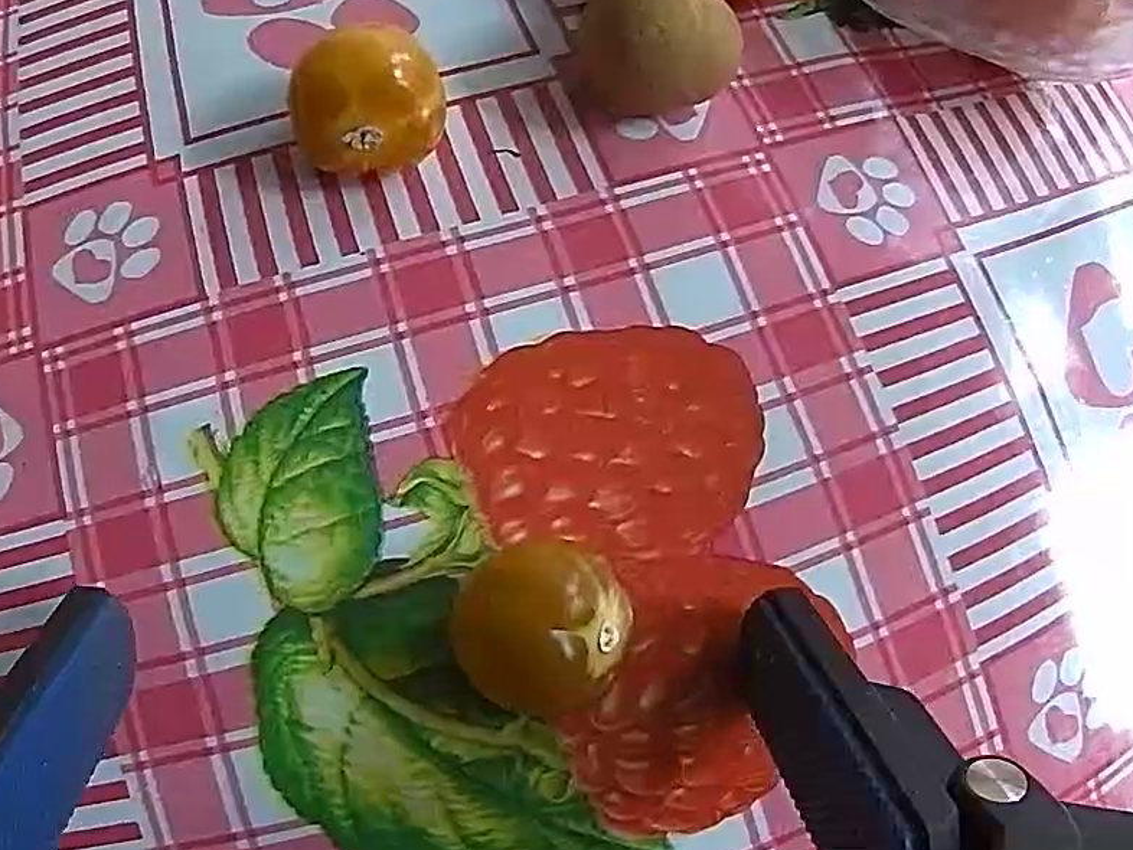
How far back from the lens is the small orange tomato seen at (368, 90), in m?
Approx. 0.126 meters.

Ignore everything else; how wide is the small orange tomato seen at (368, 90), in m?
Approx. 0.024 meters.

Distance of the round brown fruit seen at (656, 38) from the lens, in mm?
Approx. 129 millimeters.

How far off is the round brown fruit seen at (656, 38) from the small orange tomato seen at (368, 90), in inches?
Approx. 1.8 inches.

